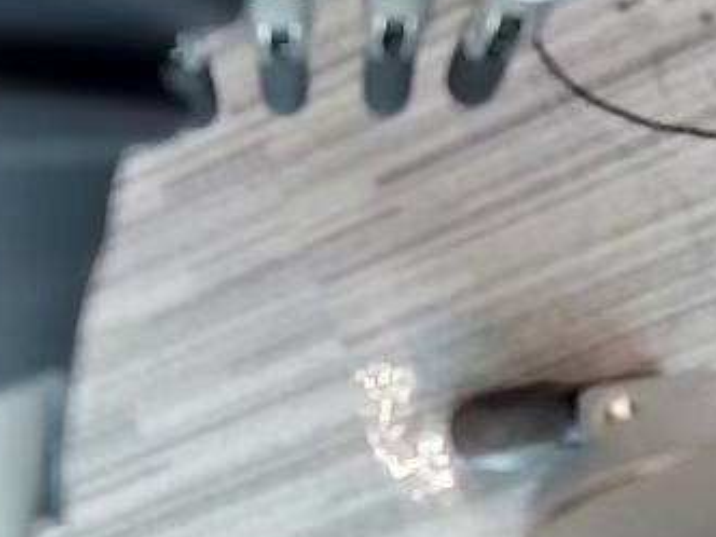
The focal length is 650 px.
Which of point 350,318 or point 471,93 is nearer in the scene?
point 471,93

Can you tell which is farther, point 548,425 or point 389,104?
point 548,425

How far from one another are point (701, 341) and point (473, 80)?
48.6 centimetres

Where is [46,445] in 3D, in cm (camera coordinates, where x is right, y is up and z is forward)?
(-5.4, -3.0, 10.9)

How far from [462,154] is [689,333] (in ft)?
0.787

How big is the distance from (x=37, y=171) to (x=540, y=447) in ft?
1.725

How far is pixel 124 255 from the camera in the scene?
648 millimetres

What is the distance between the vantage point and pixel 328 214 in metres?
0.622

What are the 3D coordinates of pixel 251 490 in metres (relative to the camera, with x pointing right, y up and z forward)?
(-0.099, -0.203, 0.599)

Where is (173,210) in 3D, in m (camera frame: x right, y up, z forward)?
(-0.190, 0.061, 0.650)

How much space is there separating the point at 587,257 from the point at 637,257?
1.55 inches

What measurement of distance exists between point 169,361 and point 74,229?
572mm

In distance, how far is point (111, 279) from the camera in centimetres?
64.7

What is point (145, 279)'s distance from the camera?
644 millimetres

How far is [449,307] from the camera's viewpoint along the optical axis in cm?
59.5

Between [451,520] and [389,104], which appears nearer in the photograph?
[389,104]

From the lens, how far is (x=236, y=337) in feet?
2.037

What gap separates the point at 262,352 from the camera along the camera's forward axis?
2.018 feet

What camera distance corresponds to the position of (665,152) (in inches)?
22.82

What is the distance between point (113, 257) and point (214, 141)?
0.160 metres

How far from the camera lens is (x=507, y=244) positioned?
23.34 inches
